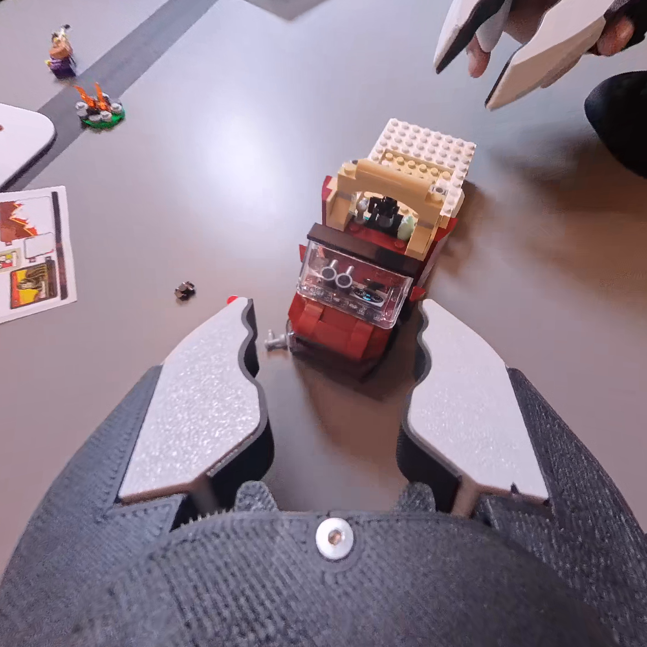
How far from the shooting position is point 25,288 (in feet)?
0.629

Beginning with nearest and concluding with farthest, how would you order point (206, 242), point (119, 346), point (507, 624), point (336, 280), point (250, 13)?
1. point (507, 624)
2. point (336, 280)
3. point (119, 346)
4. point (206, 242)
5. point (250, 13)

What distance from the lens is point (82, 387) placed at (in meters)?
0.168

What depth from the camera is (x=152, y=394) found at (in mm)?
82

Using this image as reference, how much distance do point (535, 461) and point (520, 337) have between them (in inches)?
5.43

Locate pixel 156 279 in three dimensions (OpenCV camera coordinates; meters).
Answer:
(-0.100, -0.027, 0.196)

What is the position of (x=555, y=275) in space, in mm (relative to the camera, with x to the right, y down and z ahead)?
(151, -31, 198)

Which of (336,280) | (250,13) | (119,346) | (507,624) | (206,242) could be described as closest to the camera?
(507,624)

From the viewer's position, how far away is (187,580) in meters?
0.046

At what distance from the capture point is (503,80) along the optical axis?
167 mm

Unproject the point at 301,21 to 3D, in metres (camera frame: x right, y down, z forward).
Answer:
(-0.022, -0.316, 0.329)

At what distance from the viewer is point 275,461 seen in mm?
153

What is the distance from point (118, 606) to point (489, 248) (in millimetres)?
232

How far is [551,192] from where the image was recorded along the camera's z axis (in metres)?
0.229

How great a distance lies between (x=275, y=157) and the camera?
0.242 m

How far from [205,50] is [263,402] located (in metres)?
0.369

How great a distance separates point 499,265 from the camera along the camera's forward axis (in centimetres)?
20.1

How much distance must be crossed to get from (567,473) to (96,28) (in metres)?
0.487

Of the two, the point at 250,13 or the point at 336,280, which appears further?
the point at 250,13

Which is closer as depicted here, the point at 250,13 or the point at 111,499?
the point at 111,499

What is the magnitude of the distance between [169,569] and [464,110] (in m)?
0.346

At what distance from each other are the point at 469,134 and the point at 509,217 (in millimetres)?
89

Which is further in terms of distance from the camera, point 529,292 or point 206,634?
point 529,292
